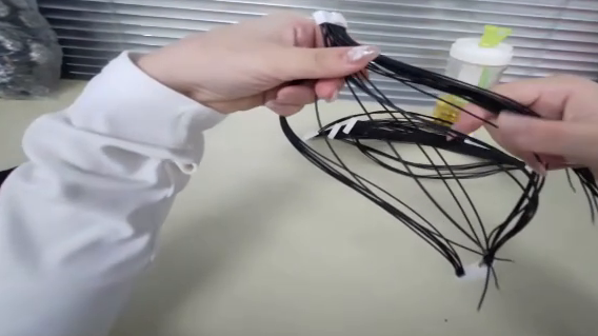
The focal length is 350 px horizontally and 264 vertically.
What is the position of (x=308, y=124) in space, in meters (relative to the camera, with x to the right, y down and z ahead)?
(0.013, -0.084, 0.504)

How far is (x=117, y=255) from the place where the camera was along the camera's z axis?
0.216m

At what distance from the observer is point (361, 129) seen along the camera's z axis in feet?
1.530

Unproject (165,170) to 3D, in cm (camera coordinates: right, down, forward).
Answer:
(-7.2, 0.0, 21.0)

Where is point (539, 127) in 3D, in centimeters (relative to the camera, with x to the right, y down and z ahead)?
(10.6, -2.2, 13.9)

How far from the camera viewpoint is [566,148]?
14.1 centimetres

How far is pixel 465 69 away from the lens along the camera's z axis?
44.5 cm

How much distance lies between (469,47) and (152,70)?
0.438 m

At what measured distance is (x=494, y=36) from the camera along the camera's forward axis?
0.413 m

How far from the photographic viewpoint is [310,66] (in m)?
0.158

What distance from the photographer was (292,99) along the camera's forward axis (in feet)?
0.597

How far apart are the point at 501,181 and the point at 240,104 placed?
1.178 ft

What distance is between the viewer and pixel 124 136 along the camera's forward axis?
0.602ft

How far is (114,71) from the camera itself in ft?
0.563

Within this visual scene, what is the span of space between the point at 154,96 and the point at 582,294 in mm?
380
